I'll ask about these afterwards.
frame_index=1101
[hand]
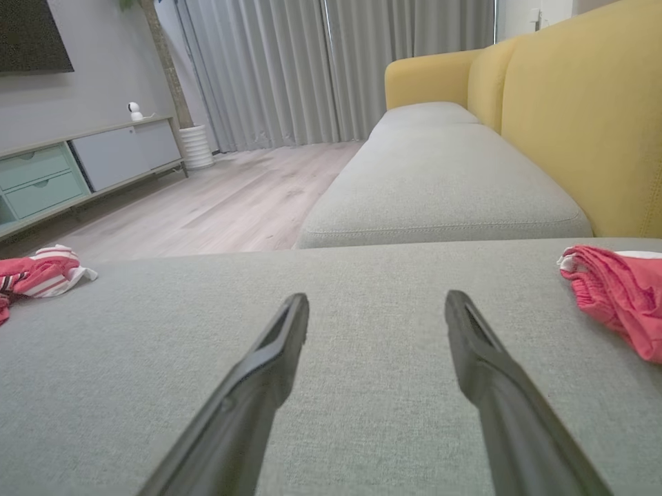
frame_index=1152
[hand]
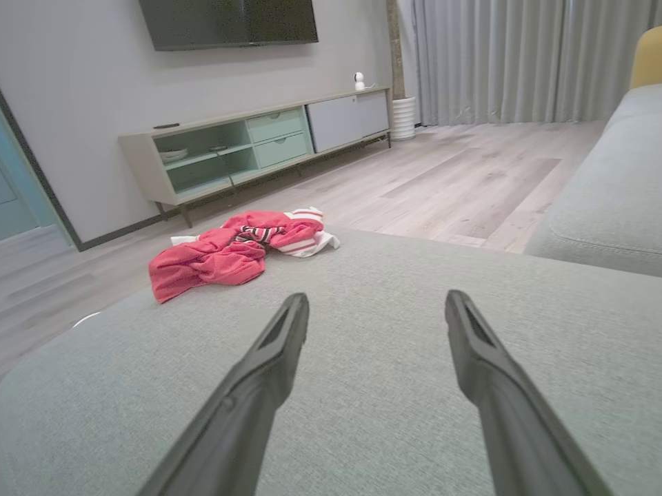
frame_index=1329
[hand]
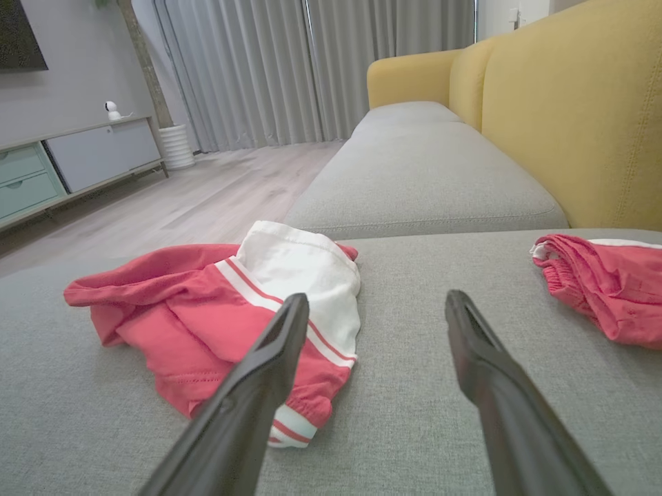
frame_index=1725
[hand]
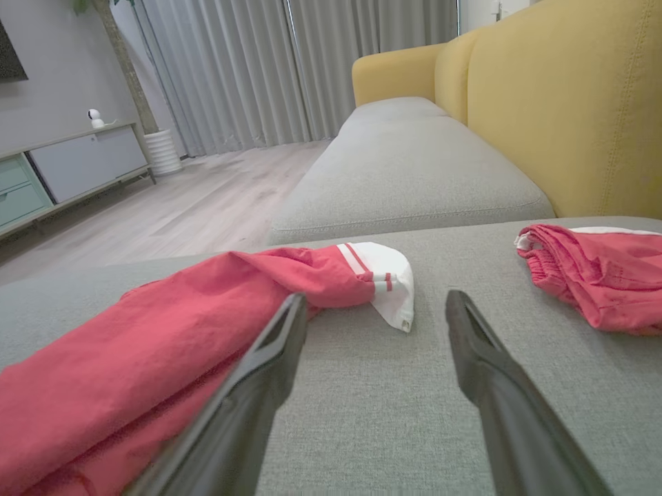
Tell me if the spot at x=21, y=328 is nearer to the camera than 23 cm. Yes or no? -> no
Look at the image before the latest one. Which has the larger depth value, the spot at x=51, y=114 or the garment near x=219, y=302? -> the spot at x=51, y=114
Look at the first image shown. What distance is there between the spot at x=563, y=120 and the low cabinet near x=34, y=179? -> 239.6 cm
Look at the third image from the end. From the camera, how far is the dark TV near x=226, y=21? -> 217.2 cm
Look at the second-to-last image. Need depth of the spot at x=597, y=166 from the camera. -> 51.0 cm
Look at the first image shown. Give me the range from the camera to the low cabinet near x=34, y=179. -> 193.9 cm
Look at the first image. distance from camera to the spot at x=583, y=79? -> 63.1 cm
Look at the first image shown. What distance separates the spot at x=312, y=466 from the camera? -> 19.4 cm
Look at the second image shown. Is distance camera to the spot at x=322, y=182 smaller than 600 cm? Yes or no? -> yes
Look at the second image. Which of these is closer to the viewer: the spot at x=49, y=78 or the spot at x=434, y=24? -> the spot at x=49, y=78
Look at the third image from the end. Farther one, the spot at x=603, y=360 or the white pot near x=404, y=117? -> the white pot near x=404, y=117
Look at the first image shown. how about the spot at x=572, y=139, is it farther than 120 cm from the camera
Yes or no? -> no
